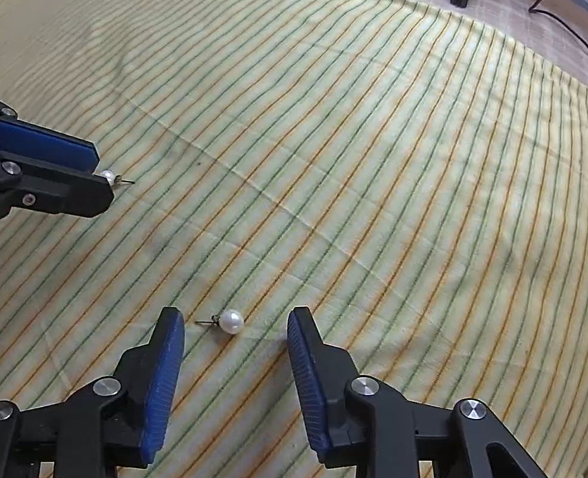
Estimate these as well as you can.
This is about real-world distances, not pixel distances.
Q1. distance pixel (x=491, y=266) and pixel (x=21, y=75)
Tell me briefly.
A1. Roughly 31.7 cm in a straight line.

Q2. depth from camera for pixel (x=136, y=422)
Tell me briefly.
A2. Estimated at 6.5 cm.

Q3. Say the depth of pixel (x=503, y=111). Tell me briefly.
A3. Somewhere near 18.7 cm.

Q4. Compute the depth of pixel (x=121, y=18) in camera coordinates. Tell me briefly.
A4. Maybe 22.3 cm.

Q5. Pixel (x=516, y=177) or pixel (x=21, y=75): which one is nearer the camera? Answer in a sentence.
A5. Pixel (x=516, y=177) is in front.

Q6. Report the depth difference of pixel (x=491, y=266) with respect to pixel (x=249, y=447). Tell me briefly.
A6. About 3.1 cm further away.

